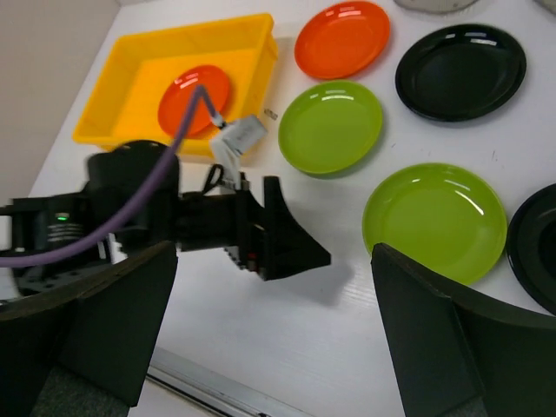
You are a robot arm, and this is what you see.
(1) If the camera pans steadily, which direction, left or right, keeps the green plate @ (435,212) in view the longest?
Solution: Right
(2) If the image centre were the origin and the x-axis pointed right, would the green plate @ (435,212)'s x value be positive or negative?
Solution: Positive
